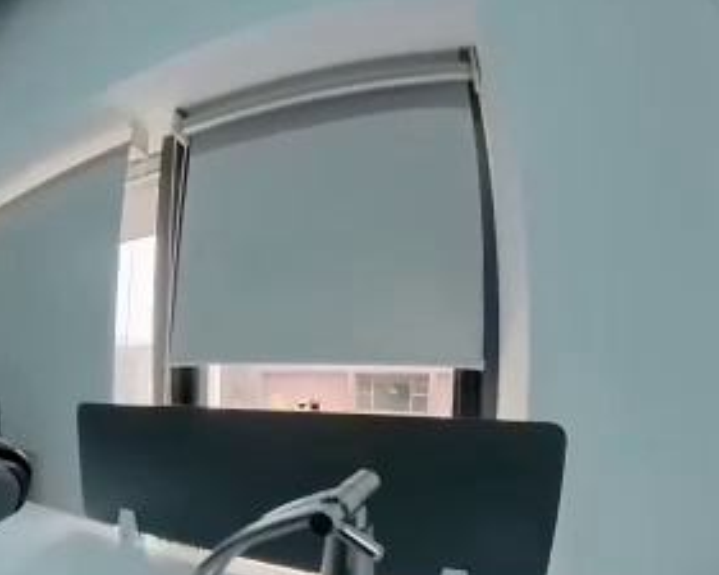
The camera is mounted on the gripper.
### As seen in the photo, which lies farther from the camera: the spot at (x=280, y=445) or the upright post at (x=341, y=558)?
The spot at (x=280, y=445).

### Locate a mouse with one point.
Not in frame.

